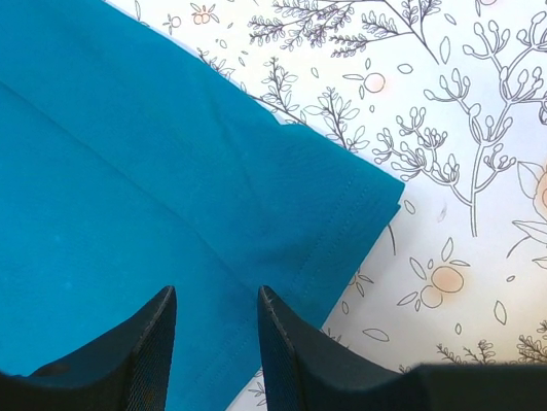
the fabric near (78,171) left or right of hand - Left.
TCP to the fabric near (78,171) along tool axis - 3.8 in.
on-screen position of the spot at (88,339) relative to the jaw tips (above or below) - Below.
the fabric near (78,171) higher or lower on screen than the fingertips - Higher.
